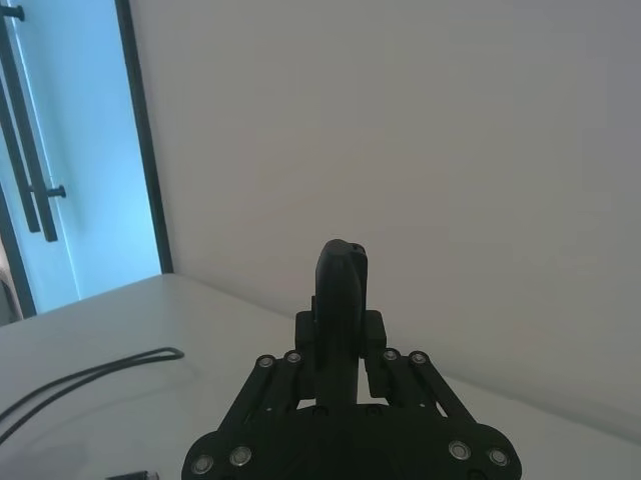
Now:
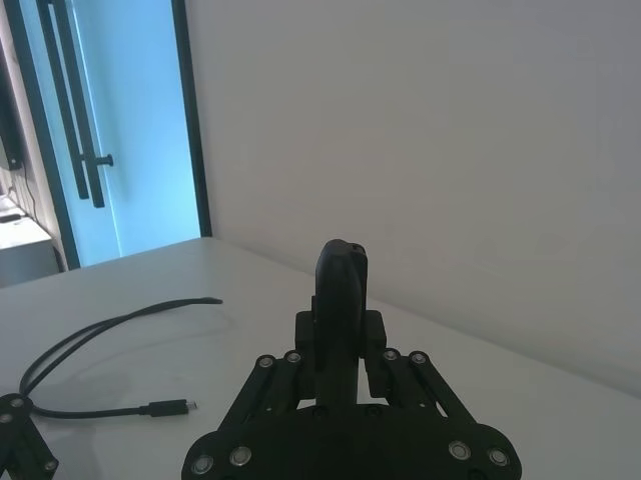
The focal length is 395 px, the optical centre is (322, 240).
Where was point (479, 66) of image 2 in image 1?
[430, 109]
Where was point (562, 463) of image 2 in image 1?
out of view
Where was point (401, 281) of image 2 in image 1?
hidden
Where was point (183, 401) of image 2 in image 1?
[144, 473]
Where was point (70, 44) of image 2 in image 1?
[13, 73]
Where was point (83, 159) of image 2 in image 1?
[32, 190]
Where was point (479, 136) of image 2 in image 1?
[434, 176]
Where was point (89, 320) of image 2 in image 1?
[40, 381]
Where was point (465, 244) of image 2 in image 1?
[427, 280]
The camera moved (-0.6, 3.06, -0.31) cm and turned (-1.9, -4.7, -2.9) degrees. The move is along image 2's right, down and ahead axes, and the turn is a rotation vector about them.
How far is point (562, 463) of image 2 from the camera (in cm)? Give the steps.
Same point in image 1: out of view, so can't triangulate
Depth by eye ≈ 25.1 cm
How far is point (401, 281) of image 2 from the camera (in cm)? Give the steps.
Same point in image 1: hidden, so can't triangulate
Depth by eye ≈ 47.2 cm
